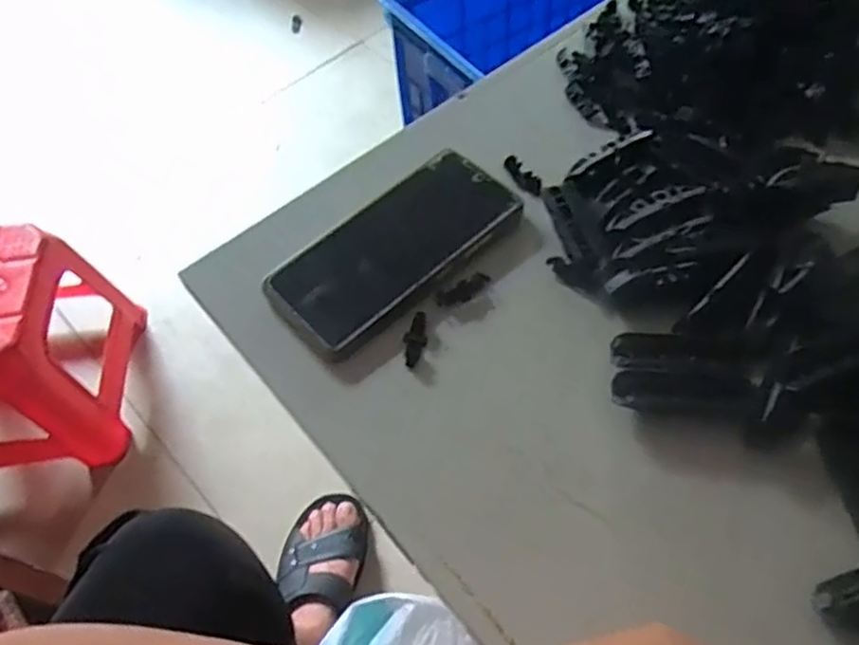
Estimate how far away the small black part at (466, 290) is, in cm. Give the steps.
Edge pixels: (437, 305), (490, 277)
Real size across the line of sight ~ 3.7 cm
Size in pixels = sqrt((490 - 437)**2 + (305 - 277)**2) = 60 px
Focal length ~ 690 px
Depth = focal length * real size / size in pixels = 690 * 3.7 / 60 = 42.5 cm
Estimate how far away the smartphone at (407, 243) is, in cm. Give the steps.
Edge pixels: (292, 329), (492, 176)
Real size across the line of sight ~ 16.0 cm
Size in pixels = sqrt((492 - 292)**2 + (329 - 176)**2) = 252 px
Depth = focal length * real size / size in pixels = 690 * 16.0 / 252 = 43.8 cm
